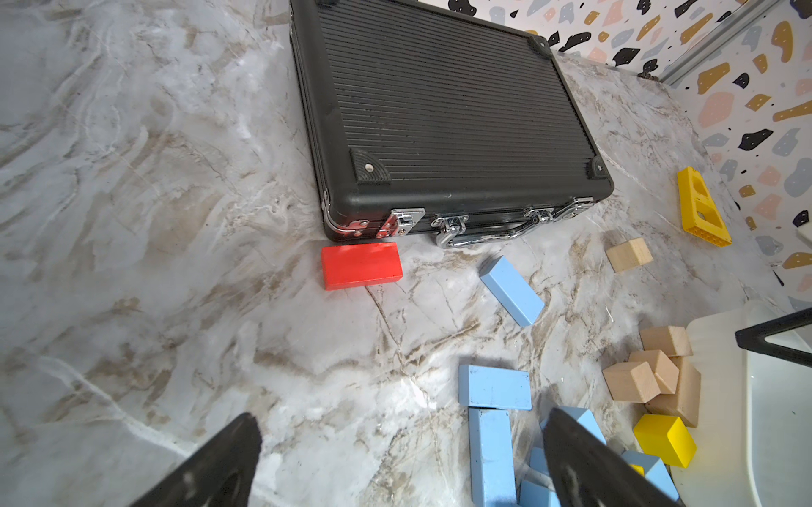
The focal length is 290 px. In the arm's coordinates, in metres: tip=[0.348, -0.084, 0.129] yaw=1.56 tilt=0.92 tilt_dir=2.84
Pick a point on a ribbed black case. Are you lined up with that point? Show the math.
Ribbed black case: at (446, 129)
Spot straight below the gripper: (340, 408)
Gap right in the image: about 0.058 m
Gap up in the image: about 0.194 m
Image right, in the arm's axes = (cos(yaw), sin(yaw)) = (cos(1.56), sin(1.56)) = (0.011, 1.000)
Image up, in the arm's axes = (-sin(yaw), cos(yaw)) = (-1.000, 0.011)
Move = gap right * image right + gap up * image up = 0.058 * (0.011, 1.000) + 0.194 * (-1.000, 0.011) = (-0.193, 0.060) m
Goal = tip + move = (0.348, -0.084) + (-0.193, 0.060) = (0.155, -0.024) m
Length of the move = sqrt((-0.193)^2 + 0.060^2) = 0.202 m
Lined up (within 0.02 m)? 0.202 >= 0.02, so no
